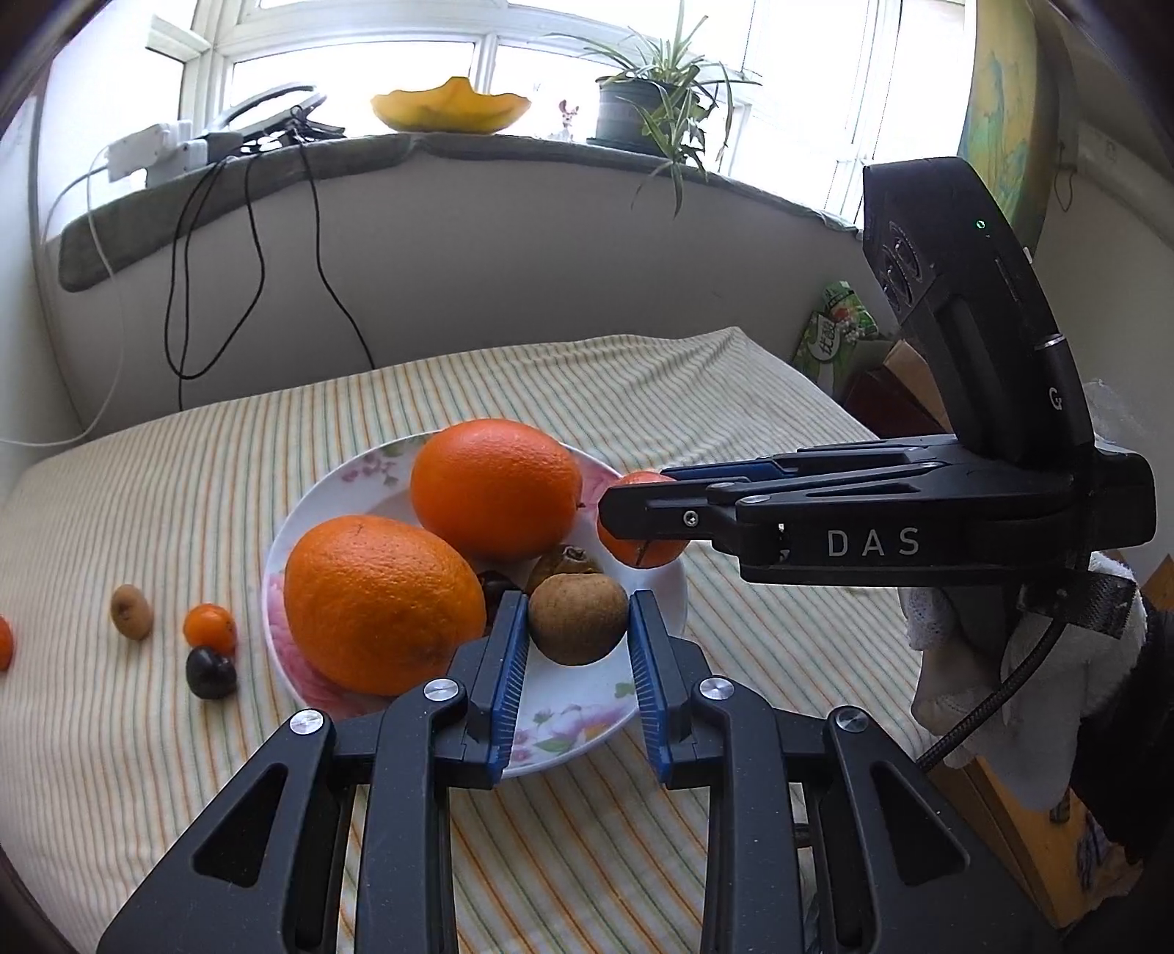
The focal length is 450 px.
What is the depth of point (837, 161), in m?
1.314
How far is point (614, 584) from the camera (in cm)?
11.4
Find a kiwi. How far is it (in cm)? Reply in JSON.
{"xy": [577, 610], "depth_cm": 10.6}
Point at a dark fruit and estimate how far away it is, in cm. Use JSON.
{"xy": [210, 671], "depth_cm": 12.4}
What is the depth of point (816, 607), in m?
0.217
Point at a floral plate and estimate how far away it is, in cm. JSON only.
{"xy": [572, 707], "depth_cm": 14.3}
